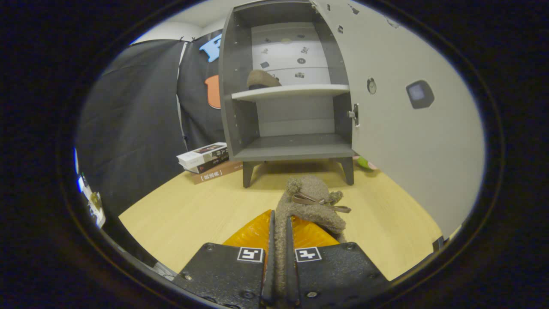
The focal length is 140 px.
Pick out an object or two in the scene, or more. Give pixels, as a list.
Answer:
- shoe cabinet (291, 90)
- wooden table (193, 214)

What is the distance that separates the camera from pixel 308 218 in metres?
0.12

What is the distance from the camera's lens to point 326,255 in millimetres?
54
